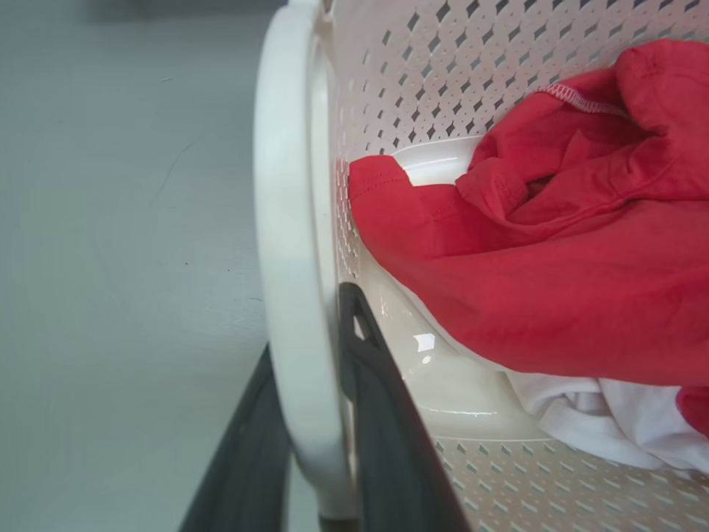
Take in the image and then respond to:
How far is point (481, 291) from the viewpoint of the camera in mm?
171

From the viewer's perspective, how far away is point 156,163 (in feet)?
0.835

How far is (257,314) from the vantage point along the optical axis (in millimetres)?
254

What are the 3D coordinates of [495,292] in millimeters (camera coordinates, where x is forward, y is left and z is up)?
(171, -65, -13)

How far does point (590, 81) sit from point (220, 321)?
263 millimetres

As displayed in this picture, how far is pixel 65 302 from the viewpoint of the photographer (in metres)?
0.240

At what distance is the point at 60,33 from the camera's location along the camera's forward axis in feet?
0.823

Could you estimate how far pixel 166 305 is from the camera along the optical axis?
249 mm

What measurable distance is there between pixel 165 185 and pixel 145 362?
0.129 meters

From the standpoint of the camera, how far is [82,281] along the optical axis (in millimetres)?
243

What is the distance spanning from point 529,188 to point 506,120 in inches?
1.59

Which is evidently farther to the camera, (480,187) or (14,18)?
(14,18)

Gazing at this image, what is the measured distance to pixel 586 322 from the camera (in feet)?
0.560

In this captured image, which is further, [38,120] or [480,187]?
[38,120]

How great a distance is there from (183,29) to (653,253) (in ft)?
1.067

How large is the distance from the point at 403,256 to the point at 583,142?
0.113 m

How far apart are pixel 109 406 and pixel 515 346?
267 millimetres

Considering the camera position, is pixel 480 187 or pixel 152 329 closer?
pixel 480 187

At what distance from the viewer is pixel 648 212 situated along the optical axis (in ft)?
0.568

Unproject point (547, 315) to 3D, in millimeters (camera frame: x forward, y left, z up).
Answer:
(173, -90, -23)

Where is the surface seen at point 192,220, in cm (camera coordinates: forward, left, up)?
(25.5, 11.7, 3.3)
